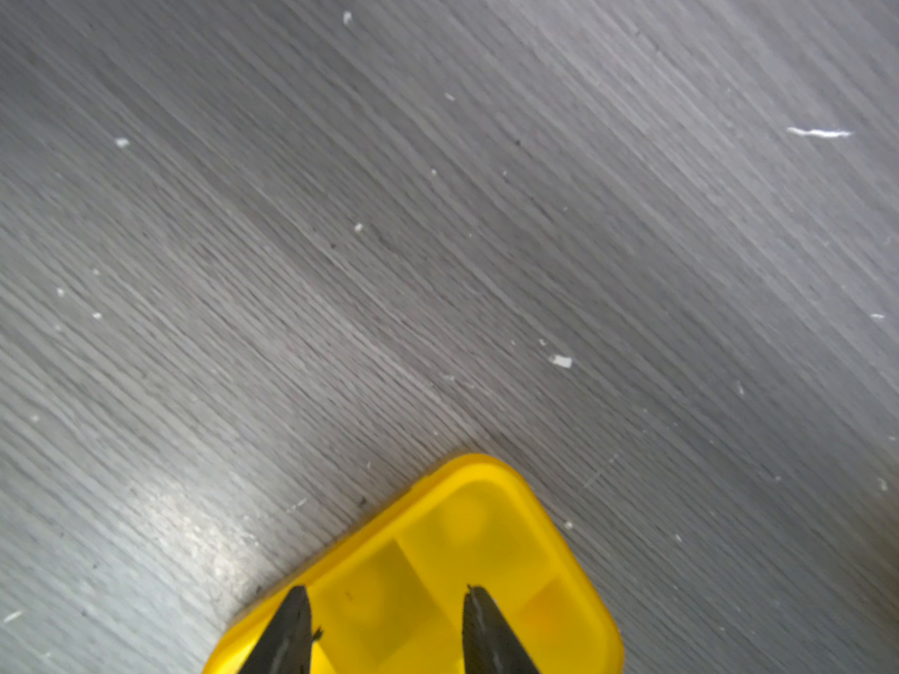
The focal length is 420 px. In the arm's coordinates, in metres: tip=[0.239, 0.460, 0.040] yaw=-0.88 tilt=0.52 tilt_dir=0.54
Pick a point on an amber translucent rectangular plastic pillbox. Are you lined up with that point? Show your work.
Amber translucent rectangular plastic pillbox: at (498, 553)
Going straight down, the gripper lands at: (401, 583)
Gap right in the image ≈ 0.026 m
Gap up in the image ≈ 0.007 m
Image right, in the arm's axes = (cos(yaw), sin(yaw)) = (cos(-0.88), sin(-0.88)) = (0.637, -0.771)
Image up, in the arm's axes = (-sin(yaw), cos(yaw)) = (0.771, 0.637)
Move = gap right * image right + gap up * image up = 0.026 * (0.637, -0.771) + 0.007 * (0.771, 0.637) = (0.022, -0.016) m
New position = tip + move = (0.239, 0.460) + (0.022, -0.016) = (0.261, 0.444) m
Length of the move = sqrt(0.022^2 + (-0.016)^2) = 0.027 m
Lined up (within 0.02 m)? 0.027 >= 0.02, so no
